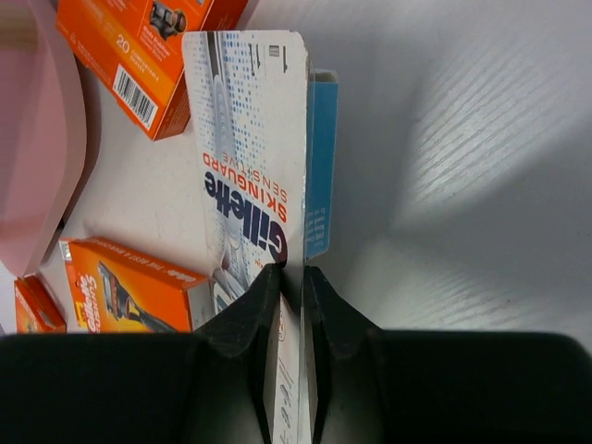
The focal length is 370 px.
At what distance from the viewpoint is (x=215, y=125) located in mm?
160

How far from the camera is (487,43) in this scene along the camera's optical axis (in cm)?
11.8

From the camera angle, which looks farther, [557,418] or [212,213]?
[212,213]

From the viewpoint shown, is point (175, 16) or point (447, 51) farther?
point (175, 16)

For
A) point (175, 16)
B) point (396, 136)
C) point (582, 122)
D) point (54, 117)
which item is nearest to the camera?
point (582, 122)

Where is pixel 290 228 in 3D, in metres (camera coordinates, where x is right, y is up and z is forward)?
(-0.001, -0.003, 0.132)

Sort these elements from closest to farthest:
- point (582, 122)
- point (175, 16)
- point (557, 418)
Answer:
1. point (557, 418)
2. point (582, 122)
3. point (175, 16)

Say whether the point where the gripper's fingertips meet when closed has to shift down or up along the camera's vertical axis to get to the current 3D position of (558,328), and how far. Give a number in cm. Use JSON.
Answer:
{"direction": "down", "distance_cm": 1.9}

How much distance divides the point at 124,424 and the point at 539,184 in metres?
0.13

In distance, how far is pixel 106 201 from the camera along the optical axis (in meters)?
0.32

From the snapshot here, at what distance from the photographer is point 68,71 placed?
0.26m

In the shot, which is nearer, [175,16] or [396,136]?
[396,136]

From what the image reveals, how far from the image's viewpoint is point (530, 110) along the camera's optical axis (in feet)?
0.38

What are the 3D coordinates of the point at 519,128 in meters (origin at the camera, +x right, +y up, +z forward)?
(0.074, 0.031, 0.119)

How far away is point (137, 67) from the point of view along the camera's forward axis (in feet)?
0.63

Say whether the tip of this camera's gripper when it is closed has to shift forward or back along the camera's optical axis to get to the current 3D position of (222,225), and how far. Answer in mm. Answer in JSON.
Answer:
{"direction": "forward", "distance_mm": 37}

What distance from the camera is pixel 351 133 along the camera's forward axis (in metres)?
0.16

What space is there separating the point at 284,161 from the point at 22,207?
1.229ft

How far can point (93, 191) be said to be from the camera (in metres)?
0.33

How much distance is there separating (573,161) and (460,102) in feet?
0.13

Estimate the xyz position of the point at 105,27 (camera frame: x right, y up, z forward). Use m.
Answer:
(-0.101, 0.104, 0.193)

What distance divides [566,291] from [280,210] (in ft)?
0.34

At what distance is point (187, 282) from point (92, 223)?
0.548 ft

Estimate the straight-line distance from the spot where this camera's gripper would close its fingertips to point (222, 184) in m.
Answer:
0.05

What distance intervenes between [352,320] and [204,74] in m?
0.12

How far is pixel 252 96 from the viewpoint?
0.426 ft

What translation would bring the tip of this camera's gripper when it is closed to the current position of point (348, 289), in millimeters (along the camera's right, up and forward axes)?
(29, -15, 30)
